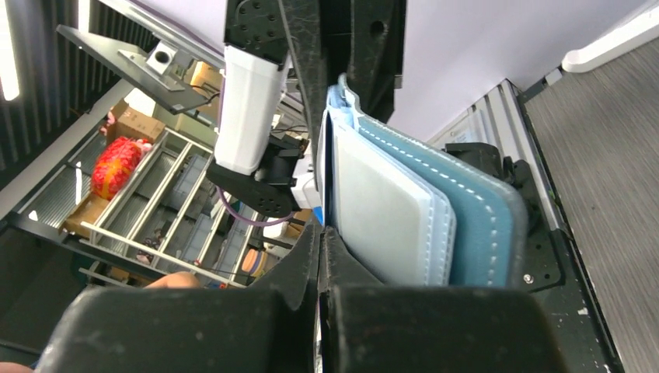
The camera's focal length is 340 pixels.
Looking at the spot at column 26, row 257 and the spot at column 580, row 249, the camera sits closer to the spot at column 580, row 249.
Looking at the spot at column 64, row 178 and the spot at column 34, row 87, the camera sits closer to the spot at column 34, row 87.
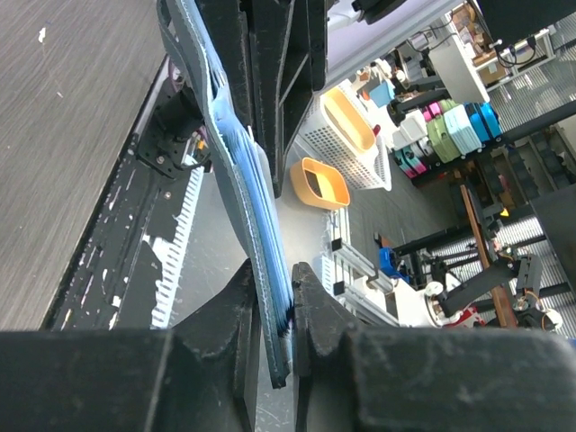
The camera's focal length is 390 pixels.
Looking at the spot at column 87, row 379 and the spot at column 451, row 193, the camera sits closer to the spot at column 87, row 379.
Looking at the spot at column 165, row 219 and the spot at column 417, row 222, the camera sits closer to the spot at column 165, row 219.
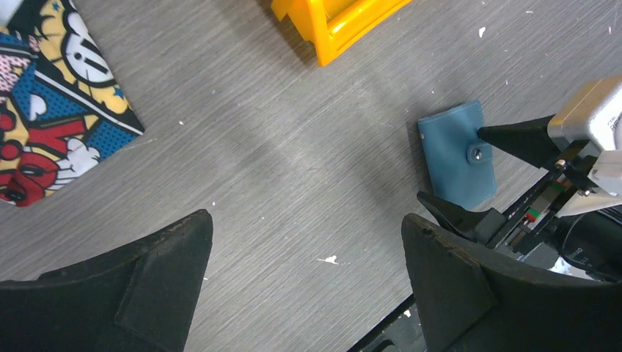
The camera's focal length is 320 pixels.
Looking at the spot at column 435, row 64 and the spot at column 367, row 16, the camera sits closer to the spot at column 367, row 16.
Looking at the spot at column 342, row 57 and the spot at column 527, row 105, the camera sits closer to the spot at column 342, row 57.
